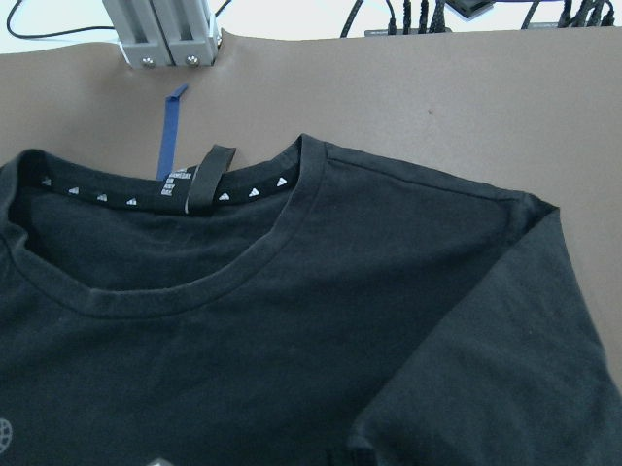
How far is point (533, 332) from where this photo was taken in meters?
0.242

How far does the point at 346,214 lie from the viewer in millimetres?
282

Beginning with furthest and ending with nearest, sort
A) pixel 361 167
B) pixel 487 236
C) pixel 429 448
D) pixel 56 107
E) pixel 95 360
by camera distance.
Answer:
pixel 56 107 → pixel 361 167 → pixel 487 236 → pixel 95 360 → pixel 429 448

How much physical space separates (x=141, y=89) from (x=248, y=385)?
229 millimetres

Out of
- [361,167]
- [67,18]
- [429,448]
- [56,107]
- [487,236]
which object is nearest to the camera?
[429,448]

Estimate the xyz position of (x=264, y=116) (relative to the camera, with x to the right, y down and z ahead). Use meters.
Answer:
(-0.034, -0.082, 0.321)

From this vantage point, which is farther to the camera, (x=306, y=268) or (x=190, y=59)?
(x=190, y=59)

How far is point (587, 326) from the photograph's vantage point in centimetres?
24.7

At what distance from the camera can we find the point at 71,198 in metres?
0.290

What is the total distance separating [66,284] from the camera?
0.258 meters

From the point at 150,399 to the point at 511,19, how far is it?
0.507 meters

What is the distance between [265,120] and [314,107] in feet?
0.120

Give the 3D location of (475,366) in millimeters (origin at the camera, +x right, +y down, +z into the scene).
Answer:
(82, 68, 226)

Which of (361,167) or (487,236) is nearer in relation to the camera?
(487,236)

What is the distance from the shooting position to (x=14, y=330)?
0.249 meters

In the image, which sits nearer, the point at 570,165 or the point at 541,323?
the point at 541,323

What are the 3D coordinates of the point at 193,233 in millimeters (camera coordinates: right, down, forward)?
(-73, 1, 278)

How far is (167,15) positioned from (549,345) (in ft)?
1.010

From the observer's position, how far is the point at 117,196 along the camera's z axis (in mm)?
289

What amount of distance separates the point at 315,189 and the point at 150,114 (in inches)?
5.39

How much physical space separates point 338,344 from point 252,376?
4.9 centimetres

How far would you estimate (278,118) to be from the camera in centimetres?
32.0

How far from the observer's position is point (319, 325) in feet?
0.818
